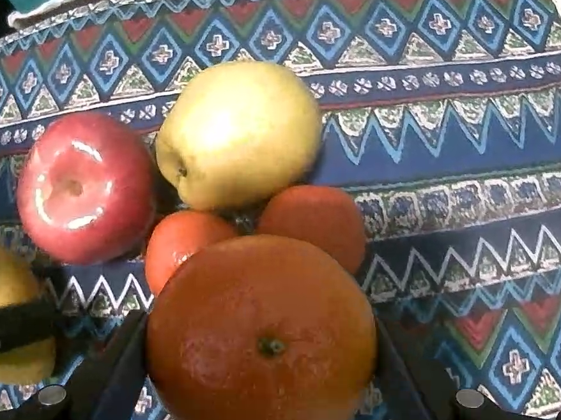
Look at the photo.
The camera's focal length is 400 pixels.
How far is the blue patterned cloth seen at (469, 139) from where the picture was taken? 18.9 centimetres
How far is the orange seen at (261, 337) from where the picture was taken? 8.6 centimetres
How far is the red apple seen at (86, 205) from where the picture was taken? 15.6 centimetres
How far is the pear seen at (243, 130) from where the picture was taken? 14.9 centimetres
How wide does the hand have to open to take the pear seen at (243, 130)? 7.2 centimetres
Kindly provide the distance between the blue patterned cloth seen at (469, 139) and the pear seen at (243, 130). 12.6 centimetres
